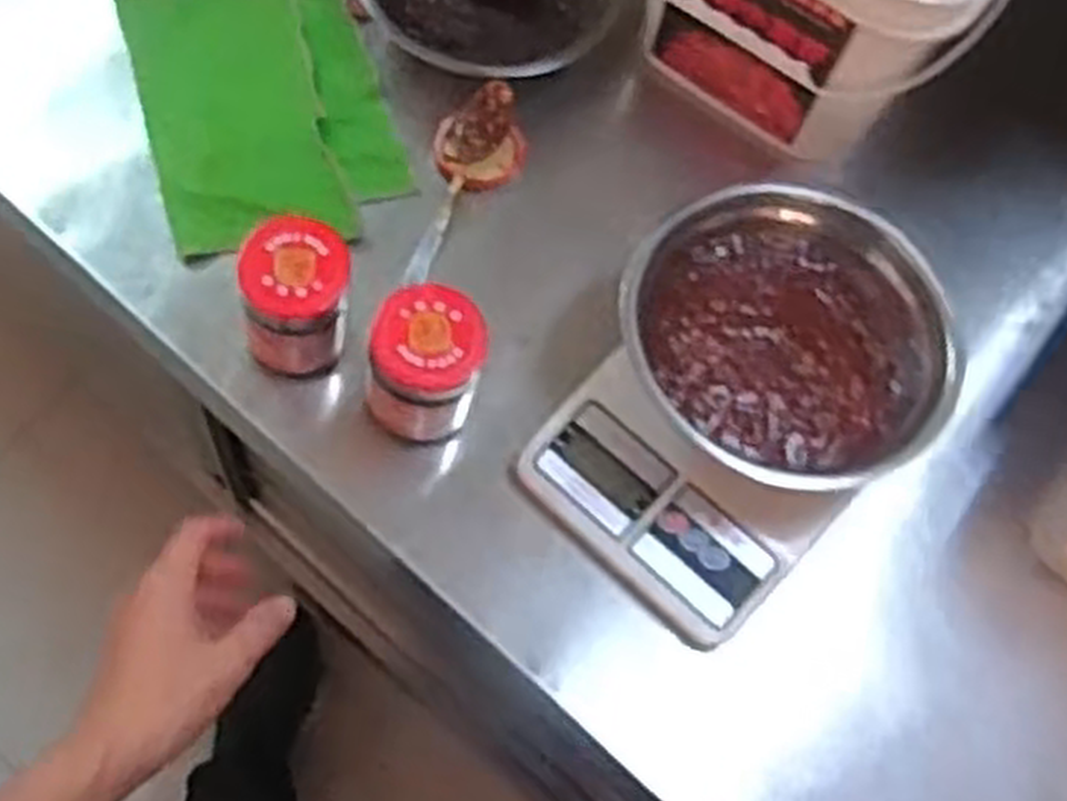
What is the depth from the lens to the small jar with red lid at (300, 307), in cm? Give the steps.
Opposite edges: (293, 216), (293, 380)
Real span across the line of sight: about 9.8 cm
Apparent span = 380 - 216 = 164 px
Focal length: about 1130 px
Distance from the camera = focal length * real span / apparent span = 1130 * 9.8 / 164 = 67.5 cm
